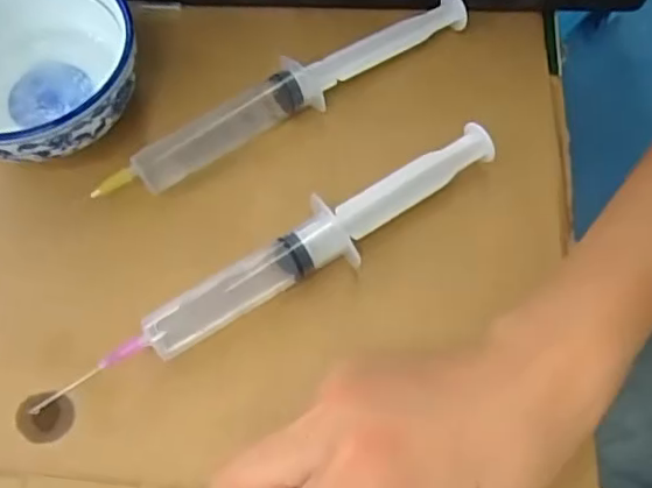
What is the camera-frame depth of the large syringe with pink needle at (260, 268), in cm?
29.9
